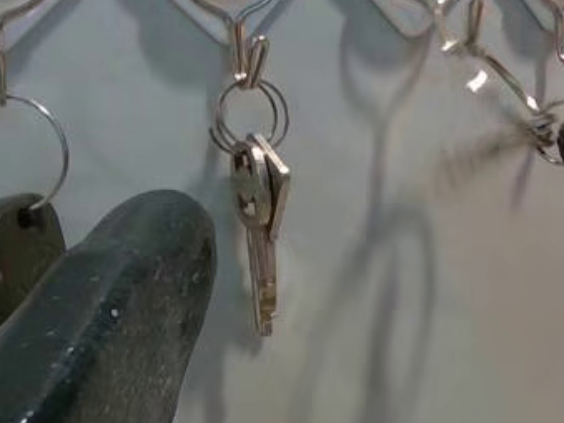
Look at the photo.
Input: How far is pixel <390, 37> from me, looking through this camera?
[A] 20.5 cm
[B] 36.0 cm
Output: [A] 20.5 cm
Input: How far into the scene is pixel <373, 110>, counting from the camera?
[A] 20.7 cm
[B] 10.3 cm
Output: [A] 20.7 cm
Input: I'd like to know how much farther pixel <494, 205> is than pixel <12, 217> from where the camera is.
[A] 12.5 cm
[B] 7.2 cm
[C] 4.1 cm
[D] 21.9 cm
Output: [B] 7.2 cm
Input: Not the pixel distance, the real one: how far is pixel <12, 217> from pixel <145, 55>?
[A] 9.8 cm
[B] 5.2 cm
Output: [B] 5.2 cm
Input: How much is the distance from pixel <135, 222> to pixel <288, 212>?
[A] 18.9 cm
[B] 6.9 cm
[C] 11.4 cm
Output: [C] 11.4 cm
